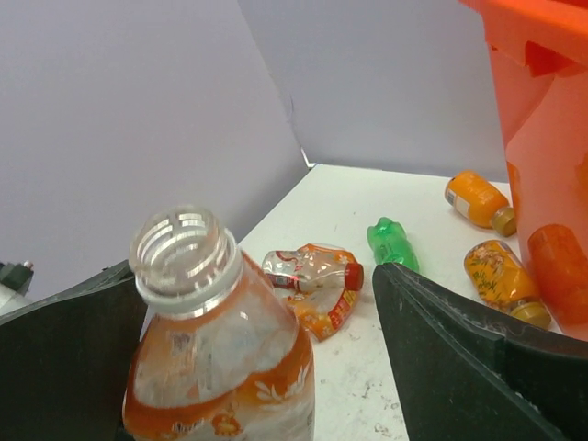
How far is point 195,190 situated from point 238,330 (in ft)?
2.407

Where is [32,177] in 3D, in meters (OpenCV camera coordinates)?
(-0.407, -0.067, 0.592)

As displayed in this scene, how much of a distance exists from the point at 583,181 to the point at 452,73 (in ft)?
1.336

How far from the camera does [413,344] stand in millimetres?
115

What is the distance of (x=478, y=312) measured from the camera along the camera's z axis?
0.313 ft

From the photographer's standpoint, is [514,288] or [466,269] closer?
[514,288]

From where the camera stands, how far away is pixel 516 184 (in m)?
0.470

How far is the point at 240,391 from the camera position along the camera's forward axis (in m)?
0.111

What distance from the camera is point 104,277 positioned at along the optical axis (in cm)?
11.8

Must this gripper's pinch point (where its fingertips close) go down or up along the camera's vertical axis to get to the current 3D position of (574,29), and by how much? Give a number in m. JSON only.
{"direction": "up", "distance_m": 0.122}

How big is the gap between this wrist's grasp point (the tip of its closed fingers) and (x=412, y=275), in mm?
54

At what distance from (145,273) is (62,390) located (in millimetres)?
33

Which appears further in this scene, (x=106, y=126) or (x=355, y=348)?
(x=106, y=126)

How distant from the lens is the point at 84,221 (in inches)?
26.03

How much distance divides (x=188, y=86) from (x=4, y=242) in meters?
0.420

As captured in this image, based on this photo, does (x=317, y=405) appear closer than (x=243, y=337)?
No

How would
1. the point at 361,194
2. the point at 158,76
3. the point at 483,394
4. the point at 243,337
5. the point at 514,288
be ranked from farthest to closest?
the point at 361,194, the point at 158,76, the point at 514,288, the point at 243,337, the point at 483,394

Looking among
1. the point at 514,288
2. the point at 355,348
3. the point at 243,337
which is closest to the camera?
the point at 243,337

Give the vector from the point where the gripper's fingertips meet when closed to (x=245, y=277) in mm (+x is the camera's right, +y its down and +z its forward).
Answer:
(-2, -1, -34)

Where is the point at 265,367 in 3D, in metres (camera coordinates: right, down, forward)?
(-0.008, 0.042, 0.114)

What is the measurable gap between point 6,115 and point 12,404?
2.101ft

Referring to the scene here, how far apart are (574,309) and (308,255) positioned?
328 mm

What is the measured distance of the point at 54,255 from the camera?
0.634 meters

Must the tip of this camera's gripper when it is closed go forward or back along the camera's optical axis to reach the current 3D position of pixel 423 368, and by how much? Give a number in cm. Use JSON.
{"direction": "back", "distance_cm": 4.1}

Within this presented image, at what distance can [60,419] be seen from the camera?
8.4 centimetres

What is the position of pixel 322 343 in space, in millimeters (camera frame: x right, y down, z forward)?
(41, 178, 583)

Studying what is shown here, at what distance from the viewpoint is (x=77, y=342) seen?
0.092m
